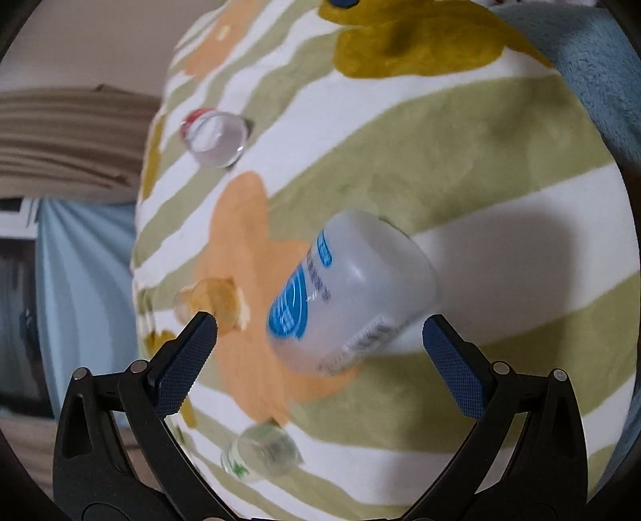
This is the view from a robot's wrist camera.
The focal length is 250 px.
1. The spot at [384, 270] nearer to the lens than the spot at [256, 195]? Return a boolean.
true
2. What is the direct line distance between the spot at [154, 216] and the white cup at [349, 297]? (Unit: cm) Digits only.
54.0
3. Say the depth of the white cup at [349, 297]. (Unit: cm) Digits only.
10.0
